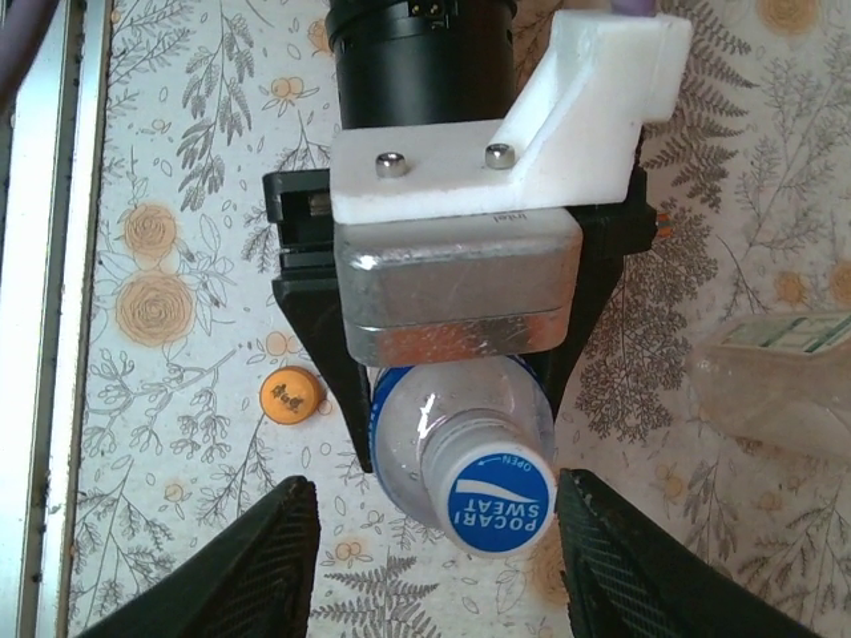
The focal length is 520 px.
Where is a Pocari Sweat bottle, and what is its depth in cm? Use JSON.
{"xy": [462, 445], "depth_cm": 12.4}
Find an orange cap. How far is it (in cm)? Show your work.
Location: (290, 391)
Edges: (270, 375), (309, 415)
Span in pixels = √((309 − 270)² + (415 − 375)²) = 56 px
Physical span ≈ 2.9 cm
Depth = focal length × physical span / span in pixels = 520 × 2.9 / 56 = 26.9 cm
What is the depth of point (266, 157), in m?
0.277
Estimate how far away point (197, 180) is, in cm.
27.3
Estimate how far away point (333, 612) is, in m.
0.275
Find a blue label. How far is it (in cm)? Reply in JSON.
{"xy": [497, 504], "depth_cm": 12.1}
